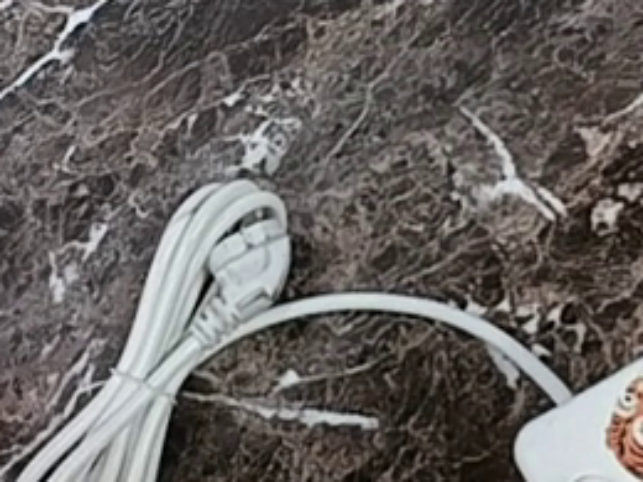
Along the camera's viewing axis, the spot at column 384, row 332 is 0.337 metres out.
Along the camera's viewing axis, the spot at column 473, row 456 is 0.305 metres out.
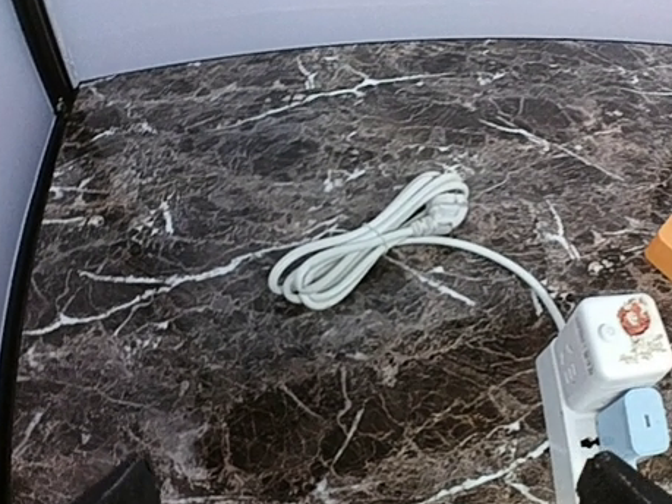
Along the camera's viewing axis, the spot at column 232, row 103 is 0.524 metres out.
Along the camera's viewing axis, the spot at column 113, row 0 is 0.515 metres out.
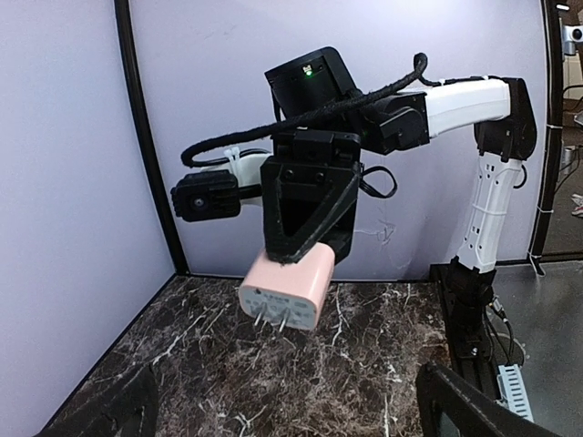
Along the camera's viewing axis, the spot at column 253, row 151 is 0.251 metres out.
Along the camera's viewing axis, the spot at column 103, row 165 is 0.654 metres out.
